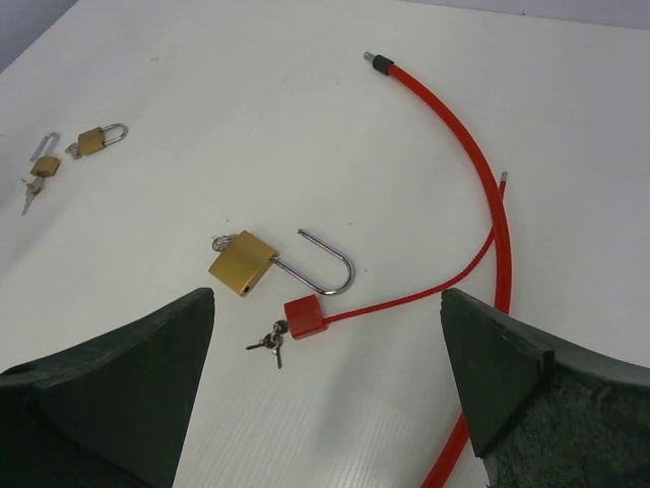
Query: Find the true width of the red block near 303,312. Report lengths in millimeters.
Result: 31 millimeters, roughly.
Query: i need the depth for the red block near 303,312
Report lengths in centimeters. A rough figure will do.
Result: 36 centimeters or so.
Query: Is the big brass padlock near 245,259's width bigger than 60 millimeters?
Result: No.
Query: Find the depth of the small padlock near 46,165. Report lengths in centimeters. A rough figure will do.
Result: It's 53 centimeters away.
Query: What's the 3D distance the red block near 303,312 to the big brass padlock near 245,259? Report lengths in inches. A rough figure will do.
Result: Looks like 3 inches.
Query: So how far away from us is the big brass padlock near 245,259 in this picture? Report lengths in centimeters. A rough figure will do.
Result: Maybe 40 centimeters.
